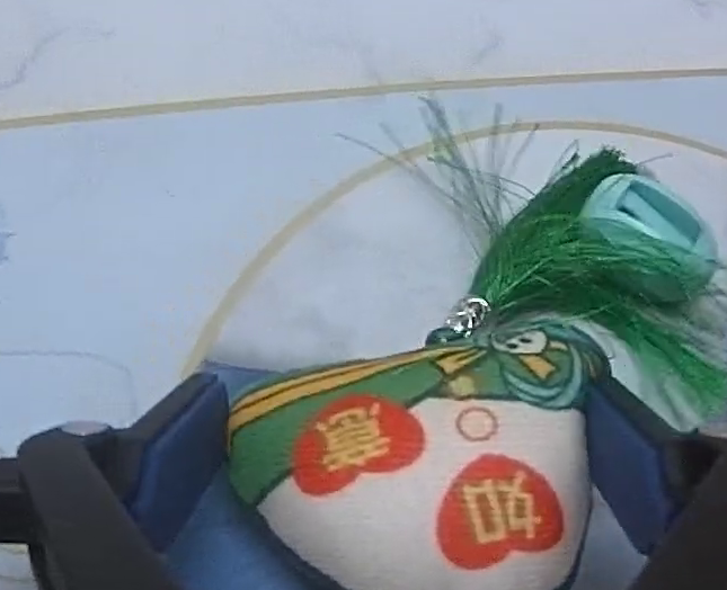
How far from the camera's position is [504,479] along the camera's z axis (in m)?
0.132

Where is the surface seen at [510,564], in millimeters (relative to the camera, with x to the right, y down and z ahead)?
(22, 42, 124)

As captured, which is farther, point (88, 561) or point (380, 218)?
point (380, 218)

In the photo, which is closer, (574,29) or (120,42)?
(120,42)

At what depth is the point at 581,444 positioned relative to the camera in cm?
14.1

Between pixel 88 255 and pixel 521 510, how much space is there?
12.9 centimetres

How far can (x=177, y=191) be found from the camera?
221 millimetres

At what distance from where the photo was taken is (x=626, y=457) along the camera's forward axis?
0.125m

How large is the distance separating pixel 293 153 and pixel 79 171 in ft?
0.198

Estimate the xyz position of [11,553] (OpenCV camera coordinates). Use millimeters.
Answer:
(-73, 55, 160)

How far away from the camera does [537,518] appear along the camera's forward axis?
12.8 cm

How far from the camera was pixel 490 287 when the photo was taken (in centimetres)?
20.8

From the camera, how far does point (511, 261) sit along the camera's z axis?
8.35 inches

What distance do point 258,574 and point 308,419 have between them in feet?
0.134

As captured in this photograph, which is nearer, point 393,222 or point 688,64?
point 393,222

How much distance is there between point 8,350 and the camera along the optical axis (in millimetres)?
187

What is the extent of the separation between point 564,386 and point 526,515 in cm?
3.0
